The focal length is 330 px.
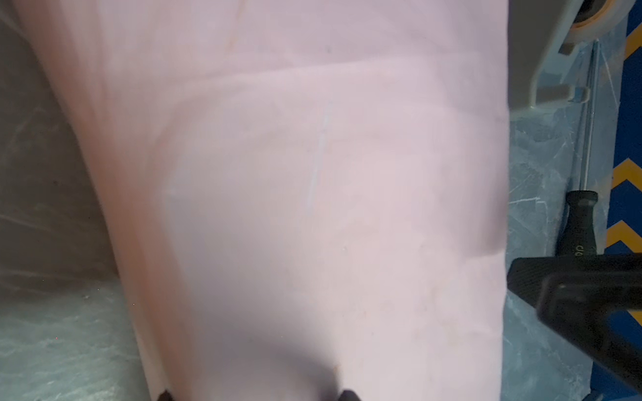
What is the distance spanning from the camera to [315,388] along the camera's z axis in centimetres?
8.7

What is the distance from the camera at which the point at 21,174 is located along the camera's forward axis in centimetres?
9.7

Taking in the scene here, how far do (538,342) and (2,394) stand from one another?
479mm

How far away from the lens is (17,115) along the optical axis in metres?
0.096

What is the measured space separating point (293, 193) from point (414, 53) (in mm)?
47

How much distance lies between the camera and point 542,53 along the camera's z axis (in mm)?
277

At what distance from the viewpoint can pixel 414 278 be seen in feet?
0.349

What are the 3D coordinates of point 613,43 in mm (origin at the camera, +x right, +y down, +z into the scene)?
(332, -169, 473)

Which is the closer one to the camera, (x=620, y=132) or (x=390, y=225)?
(x=390, y=225)

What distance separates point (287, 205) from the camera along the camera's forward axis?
7.6 cm

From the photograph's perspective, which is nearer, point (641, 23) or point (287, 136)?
point (287, 136)

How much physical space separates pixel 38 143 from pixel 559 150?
1.472ft

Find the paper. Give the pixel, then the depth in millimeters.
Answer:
[309, 189], 79 millimeters

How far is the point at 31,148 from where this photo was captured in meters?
0.099

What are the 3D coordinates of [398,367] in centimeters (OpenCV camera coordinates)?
(2.3, 4.9, 10.7)

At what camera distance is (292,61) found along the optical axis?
0.233 ft

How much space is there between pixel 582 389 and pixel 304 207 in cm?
63.6

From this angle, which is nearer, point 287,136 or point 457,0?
point 287,136
